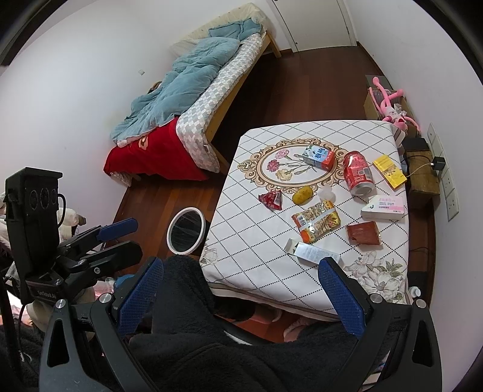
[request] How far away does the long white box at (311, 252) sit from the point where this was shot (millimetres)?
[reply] 365mm
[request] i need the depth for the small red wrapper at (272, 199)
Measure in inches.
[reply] 19.9in
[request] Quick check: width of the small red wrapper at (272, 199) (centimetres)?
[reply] 6.4cm
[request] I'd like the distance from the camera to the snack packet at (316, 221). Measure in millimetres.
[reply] 399mm
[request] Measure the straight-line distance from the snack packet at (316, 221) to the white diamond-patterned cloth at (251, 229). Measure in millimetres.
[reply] 178mm
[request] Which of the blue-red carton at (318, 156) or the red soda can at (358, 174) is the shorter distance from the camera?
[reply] the red soda can
